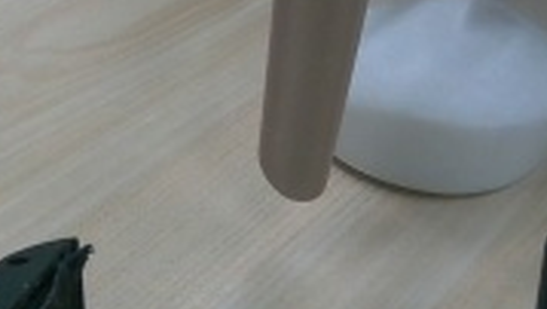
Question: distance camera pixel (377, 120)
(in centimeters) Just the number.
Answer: 16.7

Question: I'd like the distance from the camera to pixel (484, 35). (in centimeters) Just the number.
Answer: 14.8

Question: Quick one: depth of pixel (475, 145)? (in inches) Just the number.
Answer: 6.6

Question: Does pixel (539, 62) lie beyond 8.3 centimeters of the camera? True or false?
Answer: True.

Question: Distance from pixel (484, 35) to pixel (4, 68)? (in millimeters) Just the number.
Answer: 143

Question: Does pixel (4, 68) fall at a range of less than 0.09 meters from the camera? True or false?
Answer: False.

